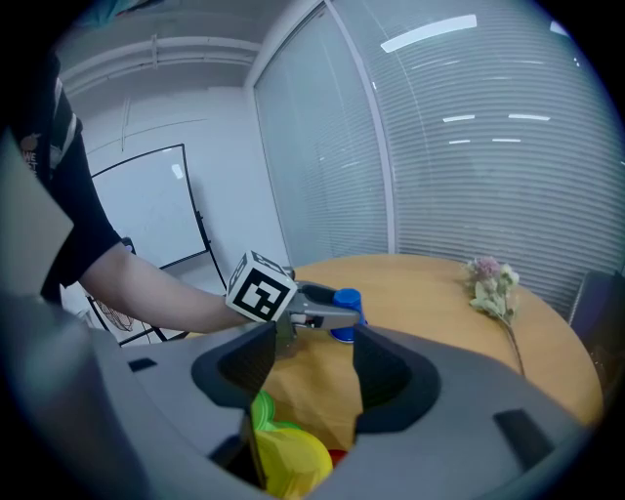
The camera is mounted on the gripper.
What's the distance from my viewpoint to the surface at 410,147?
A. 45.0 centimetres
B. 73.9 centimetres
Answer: A.
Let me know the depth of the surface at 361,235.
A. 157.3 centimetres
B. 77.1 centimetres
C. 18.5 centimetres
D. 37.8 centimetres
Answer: B.
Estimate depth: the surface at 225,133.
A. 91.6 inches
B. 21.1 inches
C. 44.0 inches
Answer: C.
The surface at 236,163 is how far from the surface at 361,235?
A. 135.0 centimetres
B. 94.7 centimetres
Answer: A.
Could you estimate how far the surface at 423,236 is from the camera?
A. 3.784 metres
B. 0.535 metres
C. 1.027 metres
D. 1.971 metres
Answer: B.
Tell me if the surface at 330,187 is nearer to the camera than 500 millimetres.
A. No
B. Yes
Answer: A.
